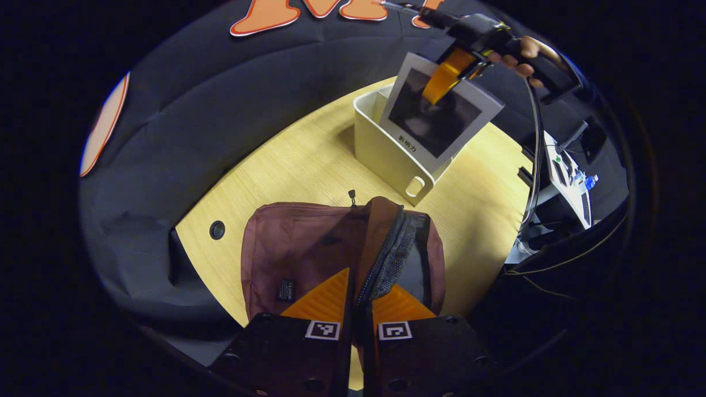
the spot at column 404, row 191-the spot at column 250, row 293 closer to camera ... the spot at column 250, row 293
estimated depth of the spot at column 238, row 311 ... 292 millimetres
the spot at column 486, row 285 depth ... 334 millimetres
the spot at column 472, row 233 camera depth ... 392 millimetres
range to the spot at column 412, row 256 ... 357 millimetres
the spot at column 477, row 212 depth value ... 417 millimetres
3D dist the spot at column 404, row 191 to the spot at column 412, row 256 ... 164 millimetres
